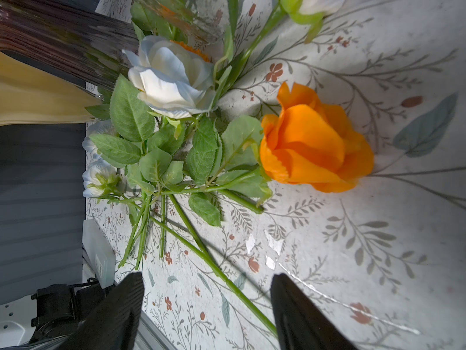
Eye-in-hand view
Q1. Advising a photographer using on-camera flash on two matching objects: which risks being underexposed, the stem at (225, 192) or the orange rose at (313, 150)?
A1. The stem.

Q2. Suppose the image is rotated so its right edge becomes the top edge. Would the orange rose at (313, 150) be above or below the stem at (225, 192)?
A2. Above.

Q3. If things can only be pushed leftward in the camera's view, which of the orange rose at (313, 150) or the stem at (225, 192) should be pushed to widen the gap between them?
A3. The stem.

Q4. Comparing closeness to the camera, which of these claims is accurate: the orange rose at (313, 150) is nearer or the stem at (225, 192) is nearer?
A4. The orange rose is nearer.

